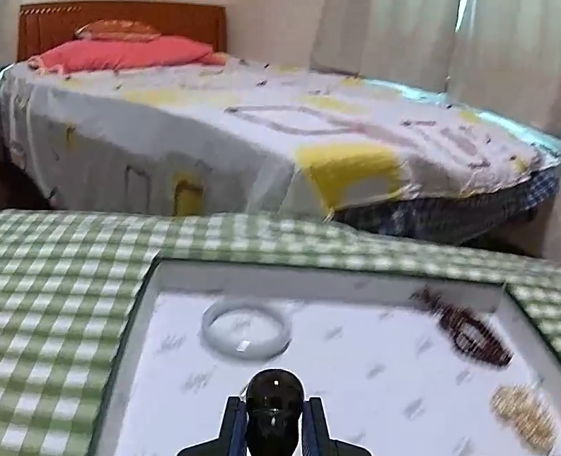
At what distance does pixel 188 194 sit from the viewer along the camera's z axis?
28.66 inches

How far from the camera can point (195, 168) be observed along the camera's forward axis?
0.701 m

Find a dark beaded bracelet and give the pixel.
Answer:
(470, 329)

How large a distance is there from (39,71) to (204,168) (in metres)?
1.538

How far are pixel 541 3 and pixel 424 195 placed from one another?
1.243 meters

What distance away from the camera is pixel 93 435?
7.22 inches

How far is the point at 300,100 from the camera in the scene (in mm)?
1084

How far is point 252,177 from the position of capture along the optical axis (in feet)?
2.014

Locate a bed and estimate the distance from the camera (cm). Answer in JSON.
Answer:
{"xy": [275, 138], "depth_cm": 64.1}

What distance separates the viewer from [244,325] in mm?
333

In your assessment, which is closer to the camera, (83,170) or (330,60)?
(83,170)

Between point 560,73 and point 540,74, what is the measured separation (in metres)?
0.087

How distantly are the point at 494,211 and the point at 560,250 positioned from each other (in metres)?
0.680

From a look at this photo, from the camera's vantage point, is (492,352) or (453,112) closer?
(492,352)

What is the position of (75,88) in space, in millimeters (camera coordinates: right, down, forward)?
(-603, -441, 1164)

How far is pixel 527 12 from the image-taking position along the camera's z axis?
4.517 feet

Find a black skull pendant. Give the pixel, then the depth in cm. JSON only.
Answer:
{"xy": [272, 413], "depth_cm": 11.0}

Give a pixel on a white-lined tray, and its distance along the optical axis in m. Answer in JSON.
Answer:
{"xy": [162, 286], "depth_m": 0.361}

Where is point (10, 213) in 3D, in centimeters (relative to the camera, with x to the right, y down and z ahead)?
(-38.5, -3.7, 54.2)

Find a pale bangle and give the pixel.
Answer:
(247, 329)

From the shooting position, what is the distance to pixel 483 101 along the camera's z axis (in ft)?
5.345

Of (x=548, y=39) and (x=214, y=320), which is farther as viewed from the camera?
(x=548, y=39)
